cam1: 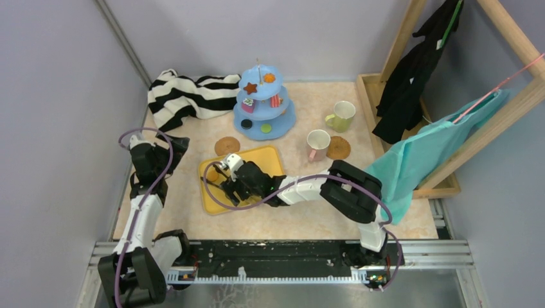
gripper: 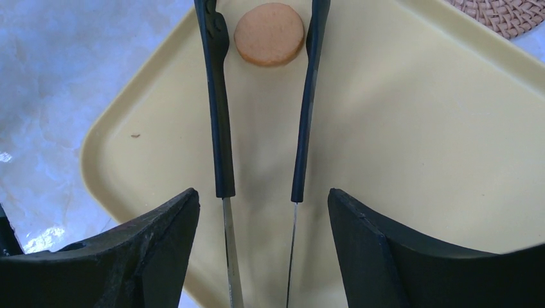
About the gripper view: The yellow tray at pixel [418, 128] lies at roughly 16 cm from the camera.
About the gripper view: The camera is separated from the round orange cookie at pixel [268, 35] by 17 cm.
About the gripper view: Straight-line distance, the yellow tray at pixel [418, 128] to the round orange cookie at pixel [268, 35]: 11 cm.
